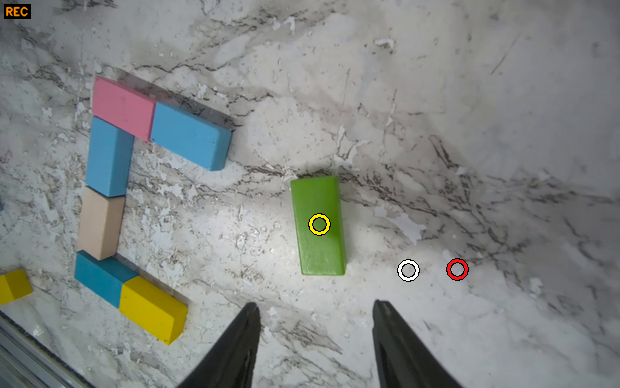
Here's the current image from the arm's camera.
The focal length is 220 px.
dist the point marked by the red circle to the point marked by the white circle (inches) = 1
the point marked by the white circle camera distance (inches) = 6
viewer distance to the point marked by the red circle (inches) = 5
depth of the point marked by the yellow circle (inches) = 5
